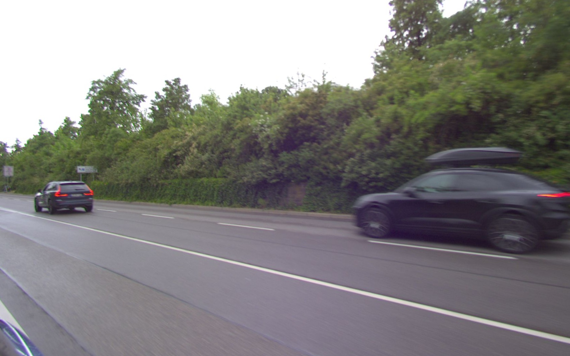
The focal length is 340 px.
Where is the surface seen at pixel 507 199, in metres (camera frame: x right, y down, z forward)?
(4.24, 0.39, 6.36)

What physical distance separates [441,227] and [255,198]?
33.9 ft

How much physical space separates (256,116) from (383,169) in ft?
33.5

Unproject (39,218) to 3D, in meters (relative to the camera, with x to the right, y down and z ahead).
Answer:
(-11.73, 1.88, 16.43)

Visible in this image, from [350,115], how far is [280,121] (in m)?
3.27

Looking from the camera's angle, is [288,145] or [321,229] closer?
[321,229]

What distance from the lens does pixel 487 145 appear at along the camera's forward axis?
33.4 ft

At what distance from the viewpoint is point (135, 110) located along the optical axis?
38.0m

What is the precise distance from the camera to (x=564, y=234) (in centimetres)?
584

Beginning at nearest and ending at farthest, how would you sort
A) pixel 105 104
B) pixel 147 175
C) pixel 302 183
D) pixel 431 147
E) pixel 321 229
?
pixel 321 229 < pixel 431 147 < pixel 302 183 < pixel 147 175 < pixel 105 104

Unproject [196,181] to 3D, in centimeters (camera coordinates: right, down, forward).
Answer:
(-526, 19, 2017)

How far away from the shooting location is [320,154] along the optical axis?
1398 cm

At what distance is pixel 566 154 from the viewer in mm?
6182

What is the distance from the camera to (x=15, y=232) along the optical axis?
11.4m

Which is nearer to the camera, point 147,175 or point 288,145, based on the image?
point 288,145

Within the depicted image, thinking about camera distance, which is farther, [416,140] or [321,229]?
[416,140]

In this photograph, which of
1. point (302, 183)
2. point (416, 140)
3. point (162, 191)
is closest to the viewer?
point (416, 140)

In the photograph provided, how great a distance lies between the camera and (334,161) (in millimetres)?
13264

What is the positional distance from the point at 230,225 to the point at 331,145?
520 cm

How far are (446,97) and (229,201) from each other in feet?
36.4

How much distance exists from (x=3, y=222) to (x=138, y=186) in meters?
10.2

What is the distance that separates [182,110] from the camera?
32.5 m

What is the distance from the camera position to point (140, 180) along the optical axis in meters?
24.7
